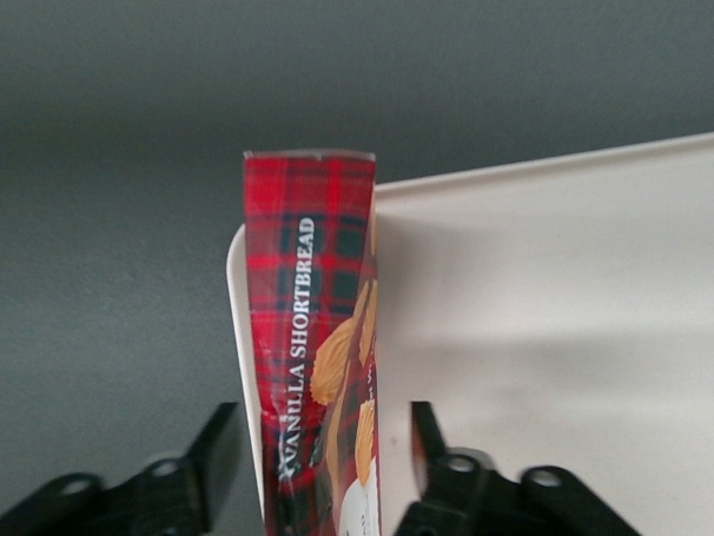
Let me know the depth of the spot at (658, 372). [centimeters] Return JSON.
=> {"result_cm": 24.0}
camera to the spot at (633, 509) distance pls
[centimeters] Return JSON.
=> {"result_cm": 23.3}
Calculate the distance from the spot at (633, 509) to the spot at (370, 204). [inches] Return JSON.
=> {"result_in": 8.8}
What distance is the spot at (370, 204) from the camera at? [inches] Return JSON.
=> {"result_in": 5.0}
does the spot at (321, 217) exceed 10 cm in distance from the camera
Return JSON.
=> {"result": true}
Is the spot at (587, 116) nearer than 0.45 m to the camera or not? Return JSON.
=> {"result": true}
